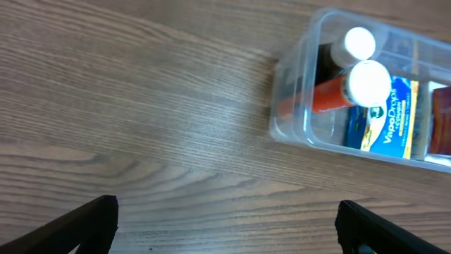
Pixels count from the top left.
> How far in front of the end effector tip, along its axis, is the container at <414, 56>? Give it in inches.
About 7.7 inches, forward only.
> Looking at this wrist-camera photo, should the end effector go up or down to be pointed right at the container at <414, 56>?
Up from the camera's view.
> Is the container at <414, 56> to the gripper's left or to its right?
For the container at <414, 56>, it's right.
